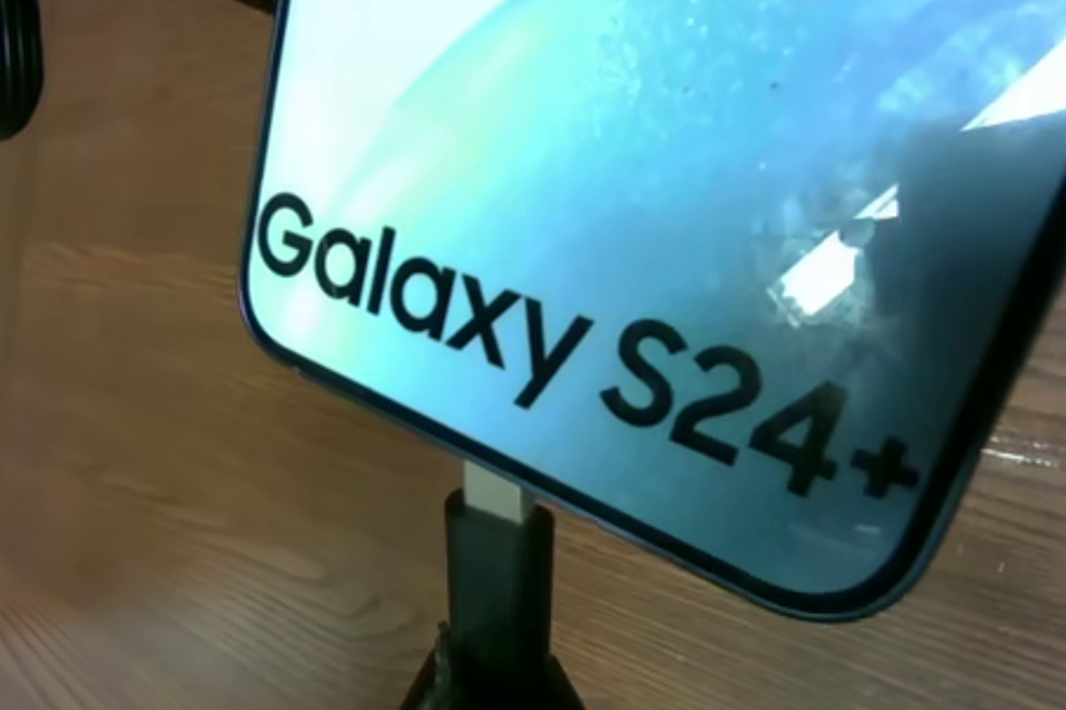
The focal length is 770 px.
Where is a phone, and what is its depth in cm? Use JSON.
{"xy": [714, 226], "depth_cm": 5.9}
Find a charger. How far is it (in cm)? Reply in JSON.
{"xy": [502, 556], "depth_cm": 8.3}
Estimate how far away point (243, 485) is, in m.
0.484
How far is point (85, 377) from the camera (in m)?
0.618
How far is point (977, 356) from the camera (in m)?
0.053
